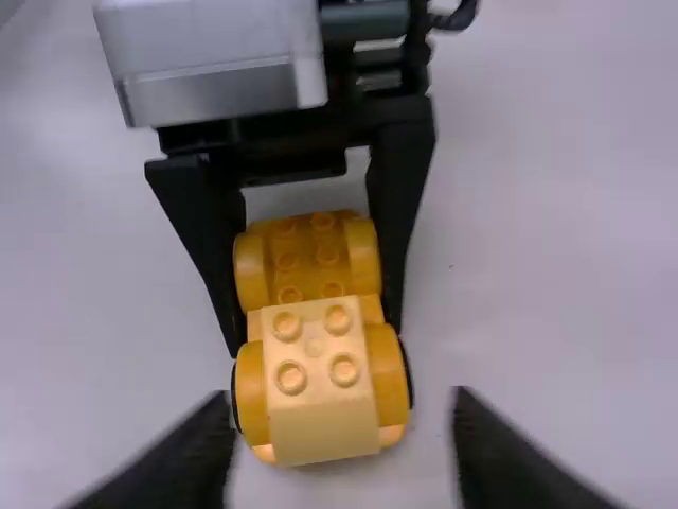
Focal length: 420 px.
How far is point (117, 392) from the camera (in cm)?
17.1
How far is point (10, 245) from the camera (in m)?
0.221
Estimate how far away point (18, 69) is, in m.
0.325
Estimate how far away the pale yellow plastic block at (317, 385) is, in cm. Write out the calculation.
True size ≈ 4.9 cm
Opposite edges: (305, 302), (329, 459)
Size in the image = √((329 - 305)² + (459 - 302)²) = 159 px
Distance = focal length × true size / size in the image = 420 × 4.9 / 159 = 12.9 cm
